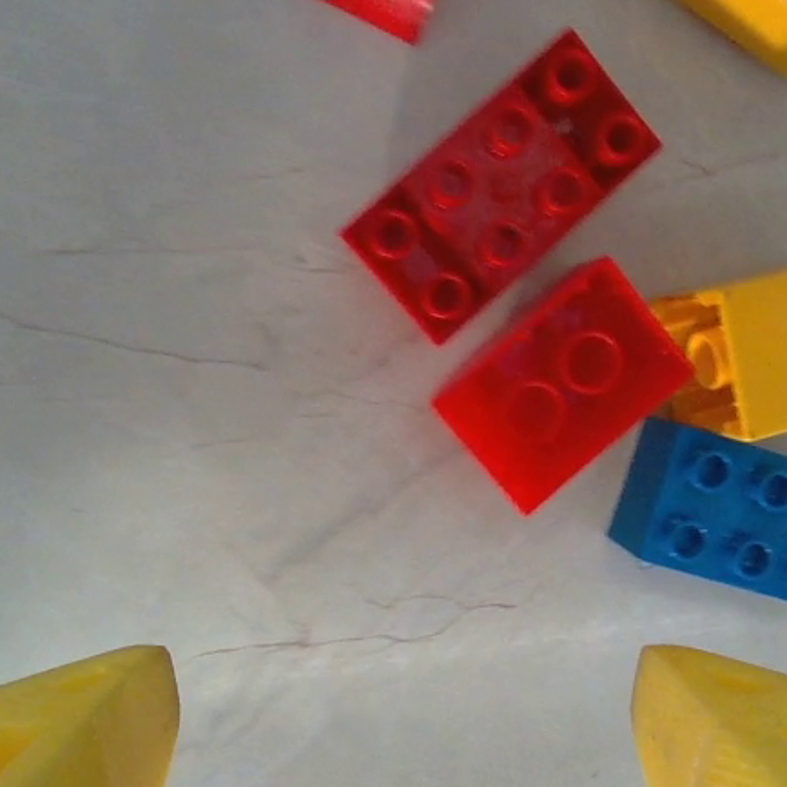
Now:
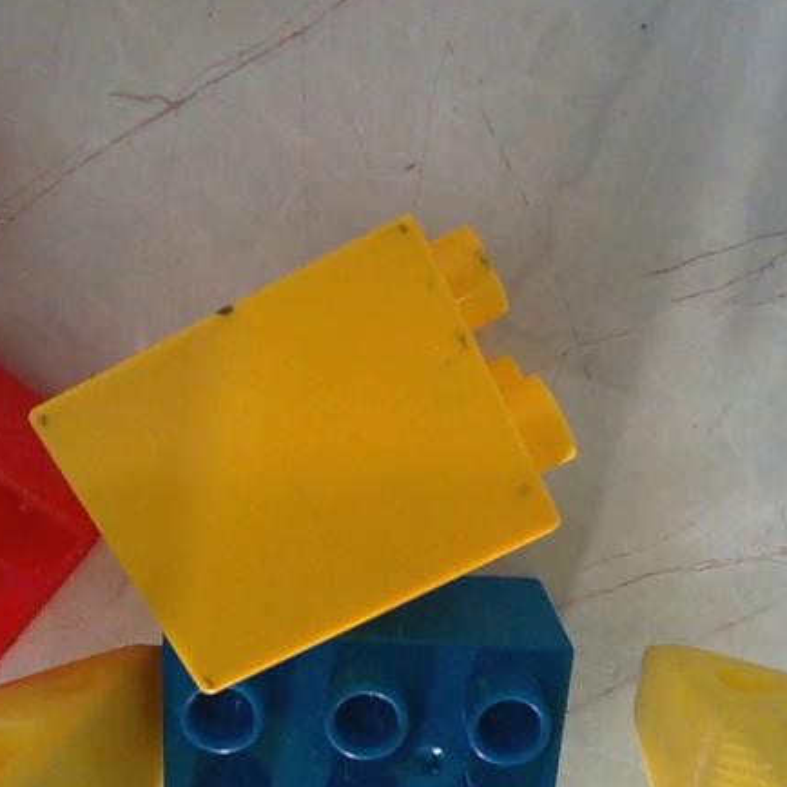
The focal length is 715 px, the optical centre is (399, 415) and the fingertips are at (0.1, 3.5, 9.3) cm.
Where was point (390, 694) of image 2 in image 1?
out of view
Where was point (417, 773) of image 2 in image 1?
[784, 531]
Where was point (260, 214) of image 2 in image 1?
[728, 235]
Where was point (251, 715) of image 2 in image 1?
[726, 474]
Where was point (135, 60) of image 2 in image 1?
[693, 146]
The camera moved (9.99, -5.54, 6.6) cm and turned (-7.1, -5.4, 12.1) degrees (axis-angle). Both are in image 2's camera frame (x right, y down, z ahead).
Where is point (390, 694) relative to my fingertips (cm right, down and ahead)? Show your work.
In image 1: out of view, so can't triangulate
Depth by eye: about 7.8 cm
Right of the camera = (x - centre x) * depth / focal length = (390 - 399) * 7.8 / 715 = -0.1 cm
Down from the camera = (y - centre y) * depth / focal length = (694 - 415) * 7.8 / 715 = 3.0 cm
From the fingertips = (right, down, depth) - fingertips = (-0.1, 3.0, 7.8) - (0.1, 3.5, 9.3) = (-0.2, -0.5, -1.5) cm
Would closing now pinch that exact spot? maybe
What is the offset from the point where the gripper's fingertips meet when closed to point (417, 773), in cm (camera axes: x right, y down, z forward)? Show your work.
In image 1: (784, 531)
Lens distortion: small
Without the rotation = (784, 531) rotated by (7.1, 5.4, -12.1) degrees = (881, 352)
Parallax in x = 881 - 417 = 464 px
Pixels from centre = 881 - 399 = 482 px
Depth = (focal length * move right - pixels from centre * move ahead) / parallax = (715 * 9.99 - 482 * 6.6) / 464 = (7142.85 - 3181.2) / 464 = 3961.65 / 464 = 8.5 cm
Right of the camera = (x - centre x) * depth / focal length = (417 - 399) * 8.5 / 715 = 0.2 cm
Down from the camera = (y - centre y) * depth / focal length = (773 - 415) * 8.5 / 715 = 4.3 cm
From the fingertips = (right, down, depth) - fingertips = (0.2, 4.3, 8.5) - (0.1, 3.5, 9.3) = (0.1, 0.8, -0.8) cm
Would closing now pinch that exact spot? yes
